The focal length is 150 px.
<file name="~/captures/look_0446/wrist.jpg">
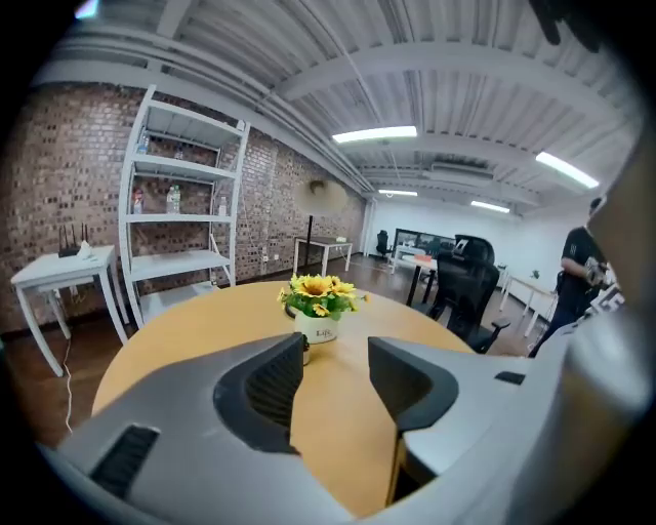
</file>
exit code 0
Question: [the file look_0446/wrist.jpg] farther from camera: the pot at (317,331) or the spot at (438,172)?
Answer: the spot at (438,172)

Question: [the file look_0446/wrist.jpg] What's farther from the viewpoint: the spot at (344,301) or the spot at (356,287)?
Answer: the spot at (356,287)

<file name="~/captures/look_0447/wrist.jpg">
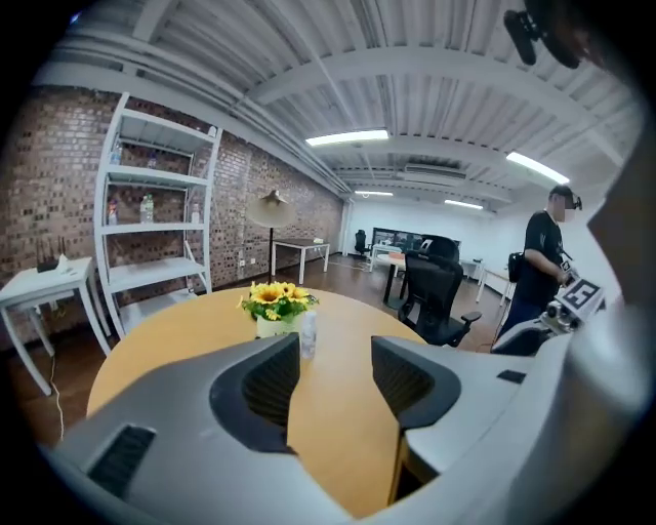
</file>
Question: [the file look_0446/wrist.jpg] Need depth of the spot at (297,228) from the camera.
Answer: around 310 centimetres

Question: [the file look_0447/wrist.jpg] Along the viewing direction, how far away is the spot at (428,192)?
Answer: around 462 centimetres

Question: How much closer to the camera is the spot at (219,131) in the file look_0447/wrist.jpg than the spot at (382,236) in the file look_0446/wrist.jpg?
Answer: 455 centimetres

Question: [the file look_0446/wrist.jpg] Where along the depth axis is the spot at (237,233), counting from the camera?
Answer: around 200 centimetres

